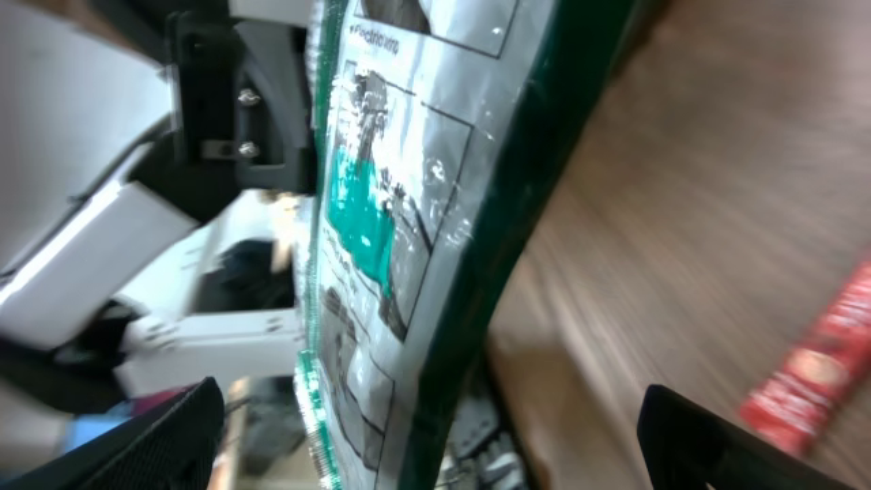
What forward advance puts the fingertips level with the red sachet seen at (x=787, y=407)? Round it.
About 12 cm
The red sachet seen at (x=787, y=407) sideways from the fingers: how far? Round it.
20 cm to the right
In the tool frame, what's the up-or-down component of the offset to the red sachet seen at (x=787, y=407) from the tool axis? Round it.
12 cm down
